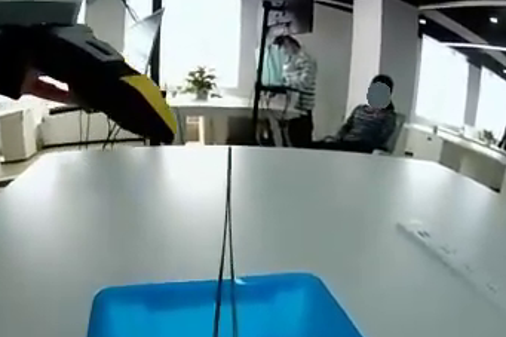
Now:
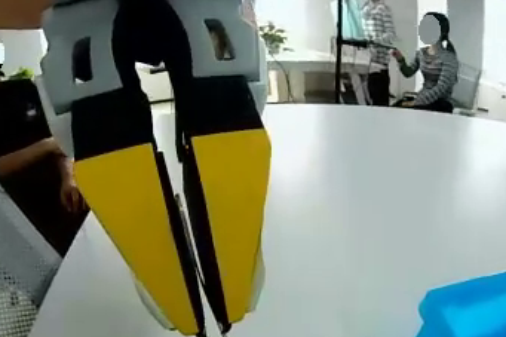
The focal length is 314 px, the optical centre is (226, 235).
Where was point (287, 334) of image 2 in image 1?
[41, 326]
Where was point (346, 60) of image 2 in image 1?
[264, 105]
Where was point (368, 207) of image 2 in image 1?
[176, 232]
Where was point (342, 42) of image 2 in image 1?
[260, 87]
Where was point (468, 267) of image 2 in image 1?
hidden
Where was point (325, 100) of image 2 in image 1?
[246, 145]
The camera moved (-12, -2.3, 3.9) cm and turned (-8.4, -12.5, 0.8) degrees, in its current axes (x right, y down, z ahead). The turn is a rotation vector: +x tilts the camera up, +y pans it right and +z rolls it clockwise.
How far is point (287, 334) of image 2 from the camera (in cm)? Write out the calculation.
Same point in image 1: (41, 326)
Lens distortion: too large to triangulate
Estimated depth ≈ 17.6 cm
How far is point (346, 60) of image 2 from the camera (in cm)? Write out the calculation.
Same point in image 1: (264, 105)
Lens distortion: too large to triangulate
Estimated depth ≈ 171.4 cm
